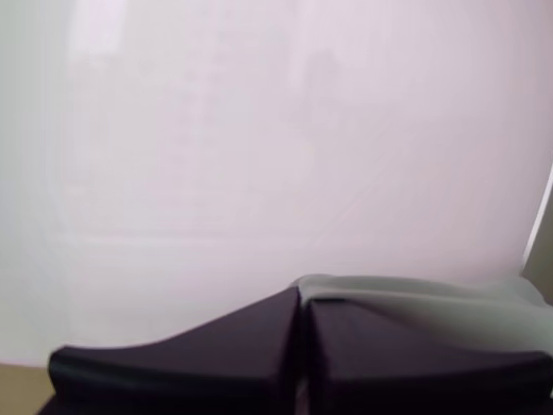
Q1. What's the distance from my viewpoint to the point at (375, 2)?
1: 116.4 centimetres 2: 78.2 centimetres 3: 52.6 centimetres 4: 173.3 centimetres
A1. 3

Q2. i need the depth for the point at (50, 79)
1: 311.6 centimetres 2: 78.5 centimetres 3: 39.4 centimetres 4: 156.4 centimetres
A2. 3

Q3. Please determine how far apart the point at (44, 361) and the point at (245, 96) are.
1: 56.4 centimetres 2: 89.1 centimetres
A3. 1

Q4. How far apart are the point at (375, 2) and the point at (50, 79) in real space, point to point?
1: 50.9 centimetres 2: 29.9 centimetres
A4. 1

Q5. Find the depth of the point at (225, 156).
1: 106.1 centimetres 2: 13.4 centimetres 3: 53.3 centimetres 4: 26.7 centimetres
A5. 3

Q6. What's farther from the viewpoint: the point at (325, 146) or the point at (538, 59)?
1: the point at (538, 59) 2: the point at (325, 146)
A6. 1

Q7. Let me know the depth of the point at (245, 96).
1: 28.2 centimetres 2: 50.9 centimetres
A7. 2

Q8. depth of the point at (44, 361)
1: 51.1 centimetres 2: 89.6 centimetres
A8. 1

